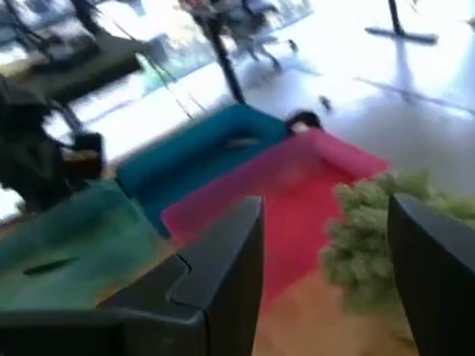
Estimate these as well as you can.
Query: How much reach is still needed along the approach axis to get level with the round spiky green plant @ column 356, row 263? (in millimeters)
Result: The round spiky green plant @ column 356, row 263 lies ahead of the gripper tips, along the gripper axis, by 219 millimeters.
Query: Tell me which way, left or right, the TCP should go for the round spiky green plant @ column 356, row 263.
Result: Relative to the gripper, the round spiky green plant @ column 356, row 263 is on the right.
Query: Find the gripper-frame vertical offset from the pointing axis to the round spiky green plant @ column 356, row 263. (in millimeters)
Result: The up/down offset of the round spiky green plant @ column 356, row 263 from the tool axis, in the end effector's frame, is 174 millimeters down.
